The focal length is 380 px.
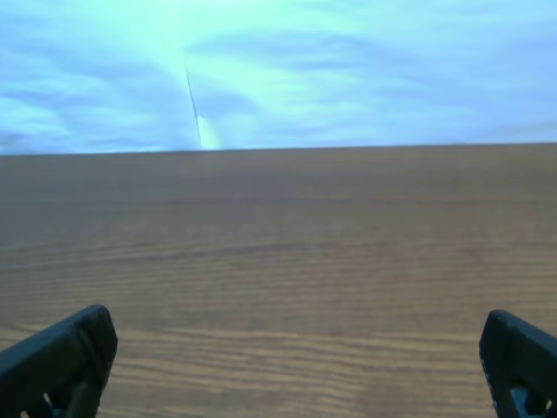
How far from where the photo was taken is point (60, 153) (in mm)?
721

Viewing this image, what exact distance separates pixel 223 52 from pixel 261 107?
3.91 inches

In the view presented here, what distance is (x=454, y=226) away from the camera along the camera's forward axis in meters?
0.42

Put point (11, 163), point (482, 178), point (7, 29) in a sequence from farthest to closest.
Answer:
point (11, 163) > point (7, 29) > point (482, 178)

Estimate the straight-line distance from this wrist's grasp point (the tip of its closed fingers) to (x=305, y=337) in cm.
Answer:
22.7

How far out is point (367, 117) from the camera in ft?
2.00

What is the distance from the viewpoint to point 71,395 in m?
0.09

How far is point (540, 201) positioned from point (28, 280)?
594 millimetres

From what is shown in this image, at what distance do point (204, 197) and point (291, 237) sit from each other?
16.0 cm

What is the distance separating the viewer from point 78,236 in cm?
47.7

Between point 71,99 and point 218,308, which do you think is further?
point 71,99

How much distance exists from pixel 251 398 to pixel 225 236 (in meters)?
0.21

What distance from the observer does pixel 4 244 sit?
18.79 inches

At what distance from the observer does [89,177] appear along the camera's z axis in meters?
0.62

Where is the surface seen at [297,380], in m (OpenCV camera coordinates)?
(0.014, 0.127, 0.279)

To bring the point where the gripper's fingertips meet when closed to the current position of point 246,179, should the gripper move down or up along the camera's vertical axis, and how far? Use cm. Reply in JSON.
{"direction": "up", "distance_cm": 7.5}

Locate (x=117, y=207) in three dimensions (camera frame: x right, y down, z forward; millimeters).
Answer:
(-219, -2, 531)

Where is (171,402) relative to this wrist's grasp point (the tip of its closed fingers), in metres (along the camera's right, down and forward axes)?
(-0.081, 0.107, 0.174)

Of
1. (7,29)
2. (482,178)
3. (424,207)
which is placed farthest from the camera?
(7,29)

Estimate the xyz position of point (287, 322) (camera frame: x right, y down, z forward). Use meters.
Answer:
(0.008, 0.098, 0.328)

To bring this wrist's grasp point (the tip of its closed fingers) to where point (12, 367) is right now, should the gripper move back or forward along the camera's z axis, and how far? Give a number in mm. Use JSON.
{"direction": "back", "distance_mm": 27}

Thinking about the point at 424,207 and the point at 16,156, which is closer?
the point at 424,207

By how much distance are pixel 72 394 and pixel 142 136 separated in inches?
25.39

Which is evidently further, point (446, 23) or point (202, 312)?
point (446, 23)

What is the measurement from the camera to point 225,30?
0.56 metres

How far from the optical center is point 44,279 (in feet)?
1.35

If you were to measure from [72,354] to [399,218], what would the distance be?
0.41 meters
